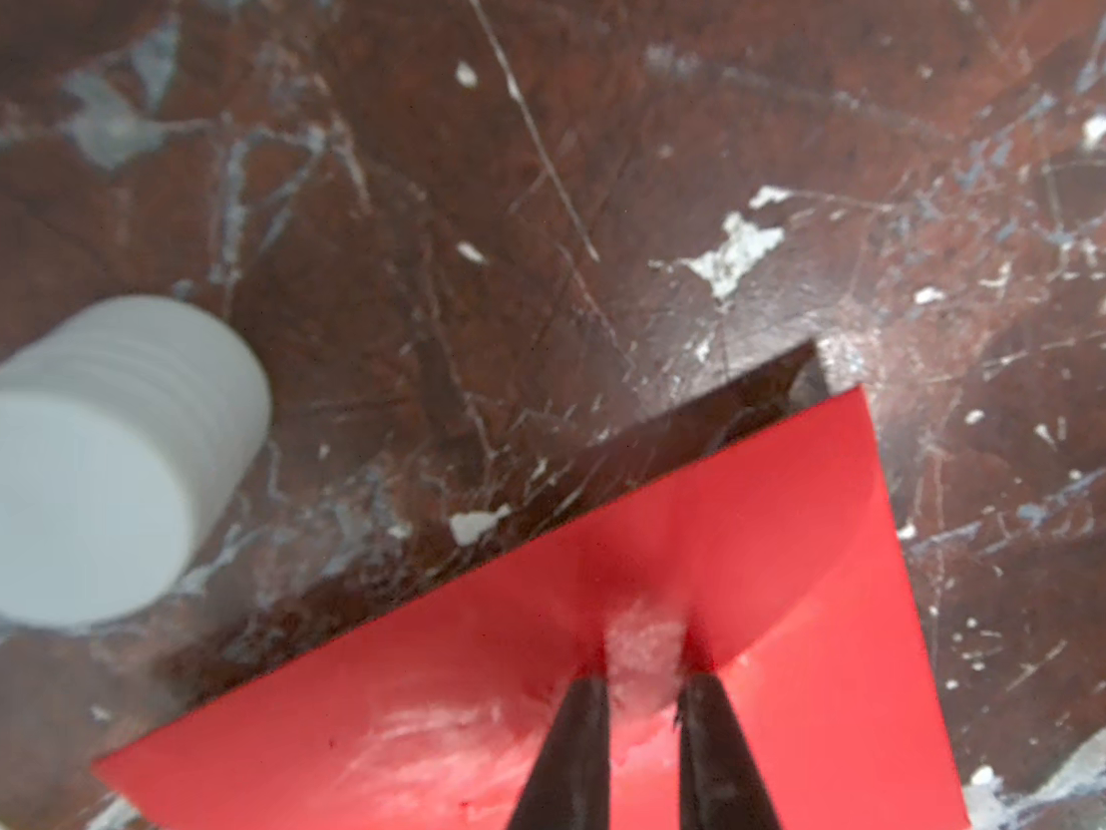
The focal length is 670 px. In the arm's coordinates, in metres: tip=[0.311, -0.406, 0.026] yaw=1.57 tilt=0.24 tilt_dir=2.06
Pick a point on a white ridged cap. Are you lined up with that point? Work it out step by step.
White ridged cap: pixel (77, 462)
Spot straight below the gripper: (636, 674)
Offset right in the picture ~ -0.053 m
Offset up in the picture ~ 0.051 m
Picture right, in the arm's axes = (cos(yaw), sin(yaw)) = (cos(1.57), sin(1.57)) = (0.001, 1.000)
Picture up, in the arm's axes = (-sin(yaw), cos(yaw)) = (-1.000, 0.001)
Move = offset right * picture right + offset up * picture up = -0.053 * (0.001, 1.000) + 0.051 * (-1.000, 0.001) = (-0.051, -0.053) m
New position = tip + move = (0.311, -0.406) + (-0.051, -0.053) = (0.260, -0.459) m
Distance to move = sqrt((-0.051)**2 + (-0.053)**2) = 0.074 m
Lined up (within 0.02 m)? 0.074 >= 0.02, so no
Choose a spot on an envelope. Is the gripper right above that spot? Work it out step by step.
Envelope: pixel (479, 731)
Spot straight below the gripper: (636, 674)
Offset right in the picture ~ -0.024 m
Offset up in the picture ~ -0.006 m
Picture right, in the arm's axes = (cos(yaw), sin(yaw)) = (cos(1.57), sin(1.57)) = (0.001, 1.000)
Picture up, in the arm's axes = (-sin(yaw), cos(yaw)) = (-1.000, 0.001)
Move = offset right * picture right + offset up * picture up = -0.024 * (0.001, 1.000) + (-0.006) * (-1.000, 0.001) = (0.006, -0.024) m
New position = tip + move = (0.311, -0.406) + (0.006, -0.024) = (0.317, -0.430) m
Distance to move = sqrt(0.006**2 + (-0.024)**2) = 0.025 m
Lined up (within 0.02 m)? 0.025 >= 0.02, so no
